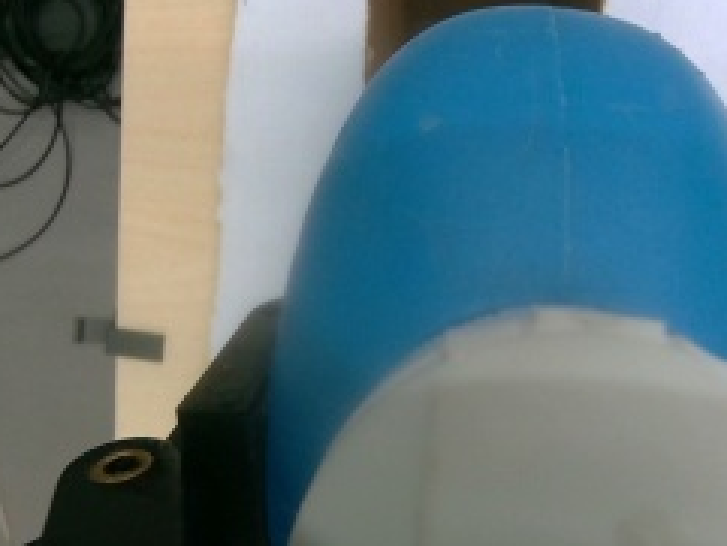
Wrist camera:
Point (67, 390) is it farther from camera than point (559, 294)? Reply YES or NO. YES
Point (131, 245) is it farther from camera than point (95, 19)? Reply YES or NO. NO
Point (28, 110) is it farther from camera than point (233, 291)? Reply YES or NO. YES
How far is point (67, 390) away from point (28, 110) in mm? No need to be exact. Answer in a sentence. A straight line from point (67, 390) to point (28, 110) would be 497 mm long.
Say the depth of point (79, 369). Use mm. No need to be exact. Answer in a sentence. From where the picture was taken, point (79, 369) is about 1218 mm away.
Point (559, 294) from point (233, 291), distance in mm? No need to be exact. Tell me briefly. Straight-line distance, point (559, 294) to point (233, 291): 419 mm.
